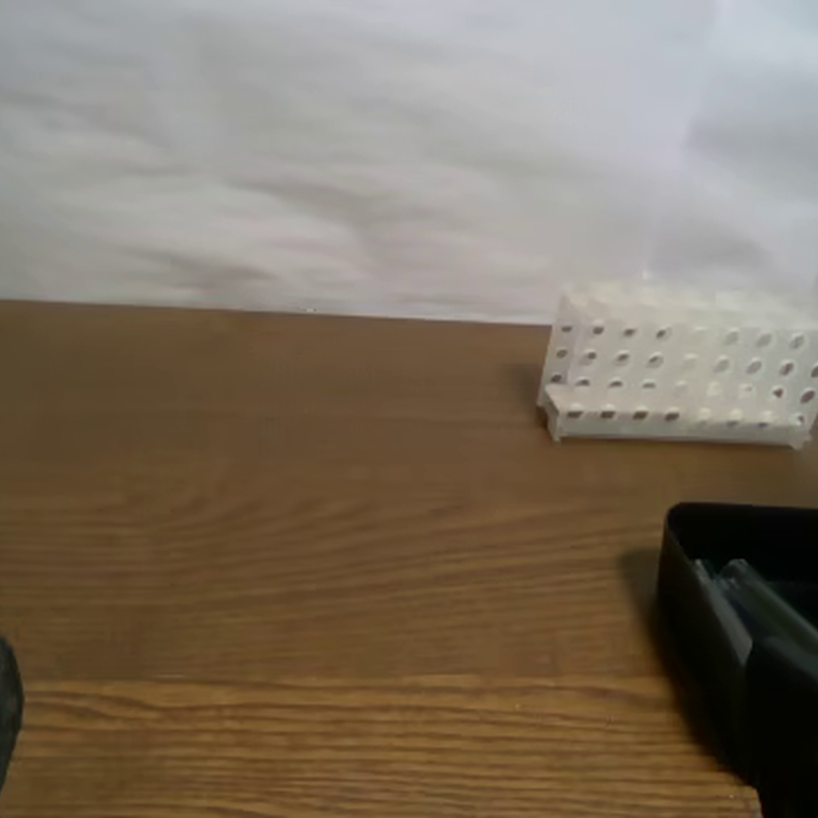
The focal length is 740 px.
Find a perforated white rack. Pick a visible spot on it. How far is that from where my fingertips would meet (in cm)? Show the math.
Where the fingertips would meet: pixel (374, 683), depth ≈ 9.6 cm
Perforated white rack: pixel (685, 364), depth ≈ 46.7 cm
Forward = object depth - fingertip depth = 46.7 - 9.6 = 37.1 cm
Right of the fingertips ≈ 19.8 cm
Down from the fingertips ≈ -6.5 cm
Total distance = √(forward² + right² + down²) = √(37.1² + 19.8² + (-6.5)²) = 42.6 cm
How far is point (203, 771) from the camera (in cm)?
26.8
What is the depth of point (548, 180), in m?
0.59
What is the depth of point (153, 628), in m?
0.33
